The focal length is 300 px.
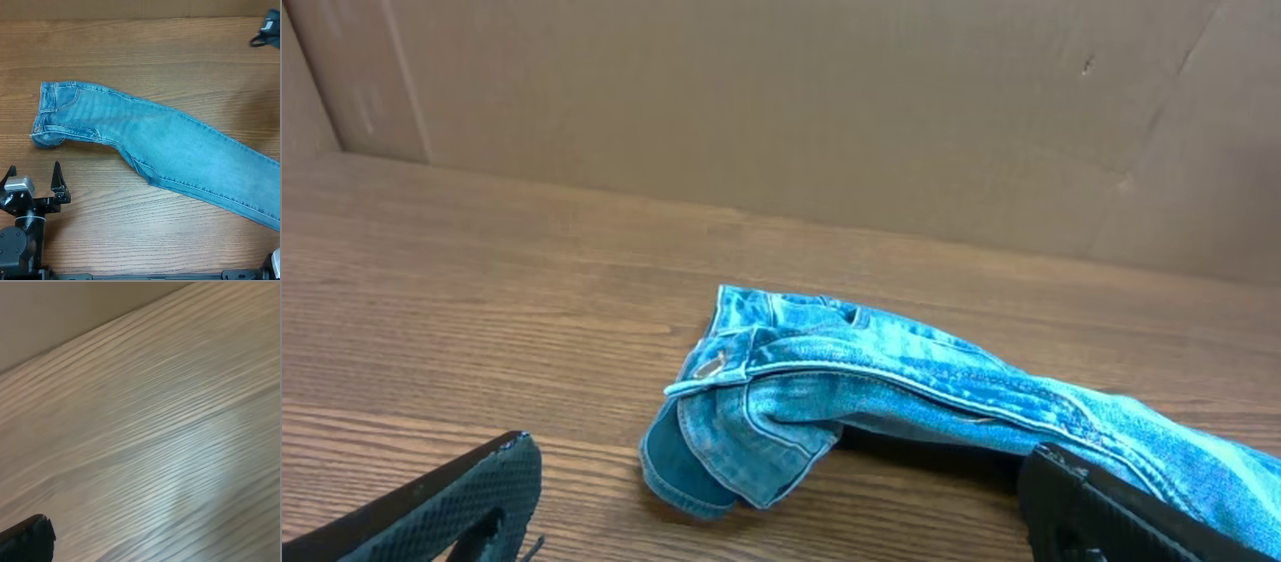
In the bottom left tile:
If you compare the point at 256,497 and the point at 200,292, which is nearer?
the point at 256,497

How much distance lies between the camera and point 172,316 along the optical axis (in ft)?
1.218

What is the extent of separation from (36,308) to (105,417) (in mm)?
135

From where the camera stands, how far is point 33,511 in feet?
1.177

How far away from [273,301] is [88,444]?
0.930ft

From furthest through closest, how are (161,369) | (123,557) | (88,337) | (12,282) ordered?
(88,337) → (161,369) → (123,557) → (12,282)

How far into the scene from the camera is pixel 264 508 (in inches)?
11.63

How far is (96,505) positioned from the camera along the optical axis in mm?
342

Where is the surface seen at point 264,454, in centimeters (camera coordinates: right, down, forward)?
(13.6, 3.5, 30.7)

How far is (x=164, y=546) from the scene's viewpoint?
1.028 feet

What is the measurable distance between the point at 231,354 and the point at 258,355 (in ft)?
0.106

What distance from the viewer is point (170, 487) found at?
326 mm

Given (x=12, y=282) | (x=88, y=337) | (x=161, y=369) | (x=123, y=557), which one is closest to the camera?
(x=12, y=282)

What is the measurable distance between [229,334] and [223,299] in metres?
0.049

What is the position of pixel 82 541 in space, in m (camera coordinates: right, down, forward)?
(-0.061, 0.131, 0.337)

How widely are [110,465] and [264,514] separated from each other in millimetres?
178

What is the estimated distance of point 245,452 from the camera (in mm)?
313

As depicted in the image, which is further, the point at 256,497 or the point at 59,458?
the point at 59,458

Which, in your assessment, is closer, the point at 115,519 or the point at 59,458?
the point at 115,519

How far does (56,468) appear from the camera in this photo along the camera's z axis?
364mm

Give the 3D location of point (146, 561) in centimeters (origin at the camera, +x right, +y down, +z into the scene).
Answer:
(0.8, 14.8, 31.5)

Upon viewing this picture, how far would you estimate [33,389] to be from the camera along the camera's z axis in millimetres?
395

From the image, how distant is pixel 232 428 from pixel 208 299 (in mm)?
168
